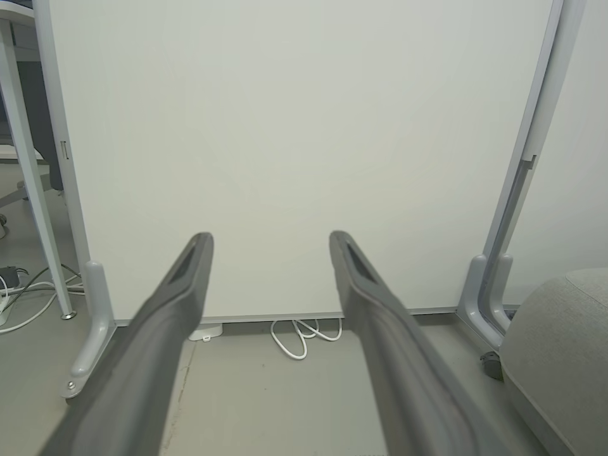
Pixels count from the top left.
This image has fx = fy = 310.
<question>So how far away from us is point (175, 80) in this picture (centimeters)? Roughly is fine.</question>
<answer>56 cm</answer>
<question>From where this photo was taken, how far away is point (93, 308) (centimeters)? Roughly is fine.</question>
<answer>70 cm</answer>
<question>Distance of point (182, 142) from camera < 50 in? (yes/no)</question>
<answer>yes</answer>
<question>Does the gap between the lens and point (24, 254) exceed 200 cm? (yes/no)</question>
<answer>no</answer>
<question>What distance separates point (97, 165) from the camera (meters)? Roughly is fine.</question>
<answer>0.59 m</answer>
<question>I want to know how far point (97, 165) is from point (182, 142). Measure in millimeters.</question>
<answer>183 mm</answer>
